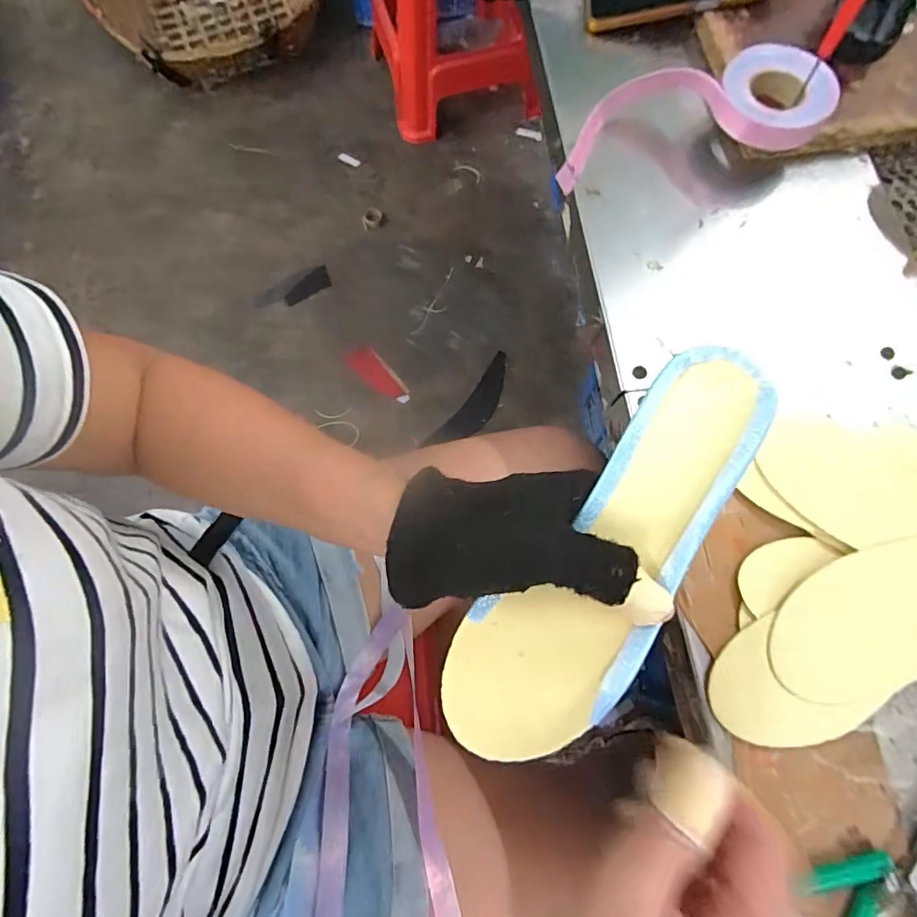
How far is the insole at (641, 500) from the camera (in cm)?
21.1
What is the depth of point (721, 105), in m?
0.37
